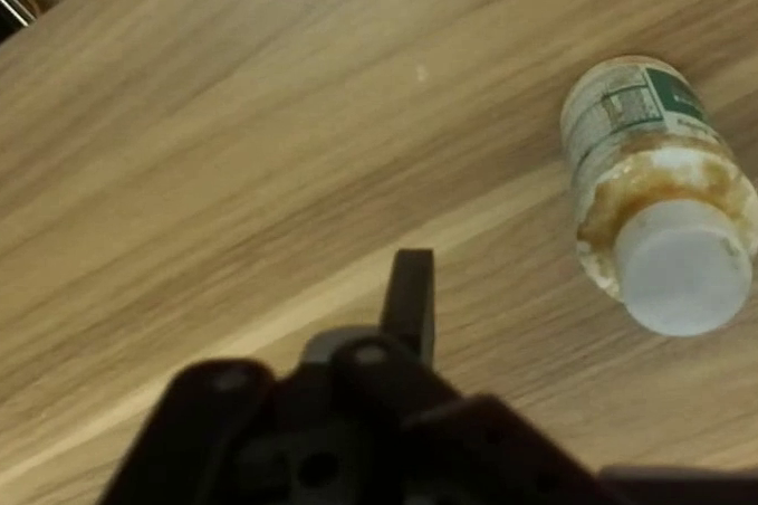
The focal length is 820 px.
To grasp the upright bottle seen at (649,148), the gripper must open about four centimetres.
